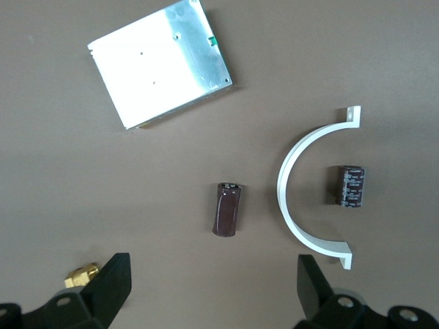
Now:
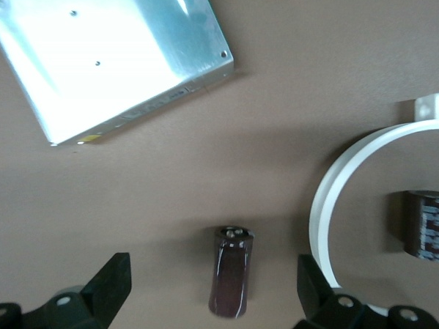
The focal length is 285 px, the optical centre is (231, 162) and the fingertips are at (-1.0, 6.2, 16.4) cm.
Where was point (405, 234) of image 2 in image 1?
[336, 192]
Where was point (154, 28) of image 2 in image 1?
[187, 63]
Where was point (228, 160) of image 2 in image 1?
[228, 141]
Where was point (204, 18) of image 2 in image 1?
[216, 59]
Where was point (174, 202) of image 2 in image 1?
[193, 166]
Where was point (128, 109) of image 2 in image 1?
[169, 110]
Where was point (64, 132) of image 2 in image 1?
[132, 122]
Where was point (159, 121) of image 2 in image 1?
[185, 115]
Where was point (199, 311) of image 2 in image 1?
[207, 236]
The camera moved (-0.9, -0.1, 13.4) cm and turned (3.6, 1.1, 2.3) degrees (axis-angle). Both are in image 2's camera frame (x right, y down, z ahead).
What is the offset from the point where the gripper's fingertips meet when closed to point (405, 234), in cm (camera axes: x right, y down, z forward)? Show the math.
Same point in image 1: (336, 192)
Lens distortion: small
Without the rotation = (336, 192) rotated by (-3.6, -1.1, -2.3) degrees = (332, 206)
Shift in x = 332 − 405 = -73 px
Pixels from centre = 332 − 231 = 101 px
Depth = (focal length × move right − pixels from centre × move ahead) ÷ shift = (285 × (-0.9) − 101 × 13.4) ÷ (-73) = (-256.5 − 1353.4) ÷ (-73) = -1609.9 ÷ (-73) = 22.1 cm
Right of the camera ≈ 13.6 cm
Down from the camera ≈ 5.7 cm
Offset = (right, down, depth) − fingertips = (13.6, 5.7, 22.1) − (-1.0, 6.2, 16.4) = (14.6, -0.5, 5.7) cm
If I closed now, would that point be between the fingertips? no
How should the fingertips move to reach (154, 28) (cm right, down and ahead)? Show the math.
Same point in image 1: (187, 63)
Lens distortion: small
Without the rotation = (187, 63) rotated by (-3.6, -1.1, -2.3) degrees = (179, 84)
Shift in y = 84 − 28 = 56 px
Pixels from centre = 84 − 162 = -78 px
Depth = (focal length × move down − pixels from centre × move ahead) ÷ shift = (285 × (-0.1) − (-78) × 13.4) ÷ 56 = (-28.5 − (-1045.2)) ÷ 56 = 1016.7 ÷ 56 = 18.2 cm
Right of the camera = (x − centre x) × depth ÷ focal length = (154 − 231) × 18.2 ÷ 285 = -4.9 cm
Down from the camera = (y − centre y) × depth ÷ focal length = (28 − 162) × 18.2 ÷ 285 = -8.6 cm
Offset = (right, down, depth) − fingertips = (-4.9, -8.6, 18.2) − (-1.0, 6.2, 16.4) = (-3.9, -14.8, 1.8) cm
If I closed now, would that point be between the fingertips? no
